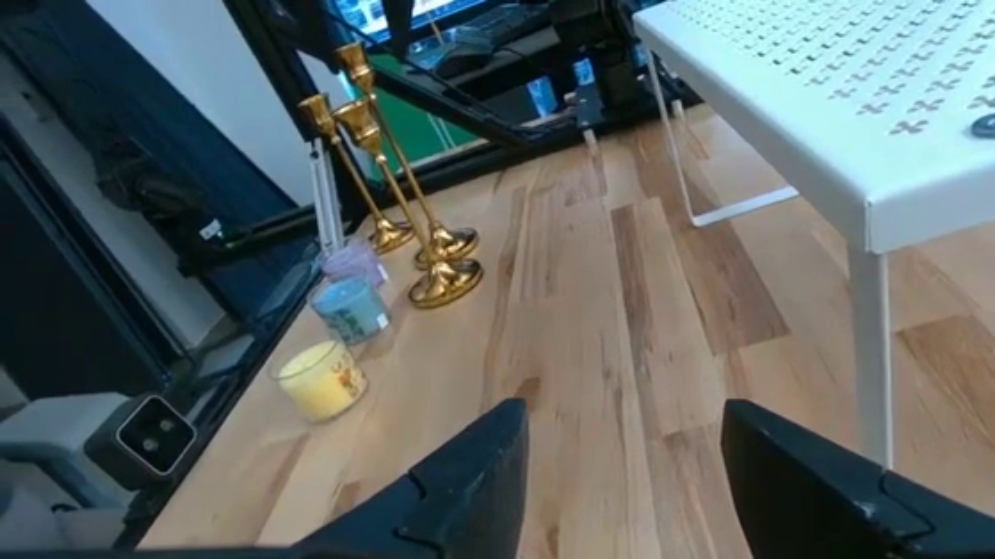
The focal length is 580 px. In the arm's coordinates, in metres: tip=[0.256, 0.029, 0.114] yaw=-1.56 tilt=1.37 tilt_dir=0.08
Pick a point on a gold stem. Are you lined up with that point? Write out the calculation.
Gold stem: at (381, 161)
Spot straight below the gripper: below the picture
Error right in the picture ~ -0.171 m
Error up in the picture ~ 0.347 m
Picture right, in the arm's axes = (cos(yaw), sin(yaw)) = (cos(-1.56), sin(-1.56)) = (0.011, -1.000)
Picture up, in the arm's axes = (-sin(yaw), cos(yaw)) = (1.000, 0.011)
Move = error right * picture right + error up * picture up = -0.171 * (0.011, -1.000) + 0.347 * (1.000, 0.011) = (0.345, 0.175) m
Target = tip + move = (0.256, 0.029) + (0.345, 0.175) = (0.601, 0.204) m
Length of the move = sqrt(0.345**2 + 0.175**2) = 0.387 m
Lined up (within 0.02 m)? 0.387 >= 0.02, so no
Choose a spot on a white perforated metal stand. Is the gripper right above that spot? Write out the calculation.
White perforated metal stand: at (741, 207)
Spot straight below the gripper: below the picture
Error right in the picture ~ 0.076 m
Error up in the picture ~ 0.337 m
Picture right, in the arm's axes = (cos(yaw), sin(yaw)) = (cos(-1.56), sin(-1.56)) = (0.011, -1.000)
Picture up, in the arm's axes = (-sin(yaw), cos(yaw)) = (1.000, 0.011)
Move = error right * picture right + error up * picture up = 0.076 * (0.011, -1.000) + 0.337 * (1.000, 0.011) = (0.338, -0.072) m
Target = tip + move = (0.256, 0.029) + (0.338, -0.072) = (0.594, -0.043) m
Length of the move = sqrt(0.338**2 + (-0.072)**2) = 0.346 m
Lined up (within 0.02 m)? 0.346 >= 0.02, so no
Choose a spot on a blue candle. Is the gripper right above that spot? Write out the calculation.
Blue candle: at (349, 305)
Spot straight below the gripper: below the picture
Error right in the picture ~ -0.236 m
Error up in the picture ~ 0.308 m
Picture right, in the arm's axes = (cos(yaw), sin(yaw)) = (cos(-1.56), sin(-1.56)) = (0.011, -1.000)
Picture up, in the arm's axes = (-sin(yaw), cos(yaw)) = (1.000, 0.011)
Move = error right * picture right + error up * picture up = -0.236 * (0.011, -1.000) + 0.308 * (1.000, 0.011) = (0.305, 0.239) m
Target = tip + move = (0.256, 0.029) + (0.305, 0.239) = (0.561, 0.268) m
Length of the move = sqrt(0.305**2 + 0.239**2) = 0.387 m
Lined up (within 0.02 m)? 0.387 >= 0.02, so no
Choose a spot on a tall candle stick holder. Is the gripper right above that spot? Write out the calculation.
Tall candle stick holder: at (453, 276)
Spot straight below the gripper: below the picture
Error right in the picture ~ -0.163 m
Error up in the picture ~ 0.345 m
Picture right, in the arm's axes = (cos(yaw), sin(yaw)) = (cos(-1.56), sin(-1.56)) = (0.011, -1.000)
Picture up, in the arm's axes = (-sin(yaw), cos(yaw)) = (1.000, 0.011)
Move = error right * picture right + error up * picture up = -0.163 * (0.011, -1.000) + 0.345 * (1.000, 0.011) = (0.343, 0.167) m
Target = tip + move = (0.256, 0.029) + (0.343, 0.167) = (0.599, 0.196) m
Length of the move = sqrt(0.343**2 + 0.167**2) = 0.381 m
Lined up (within 0.02 m)? 0.381 >= 0.02, so no
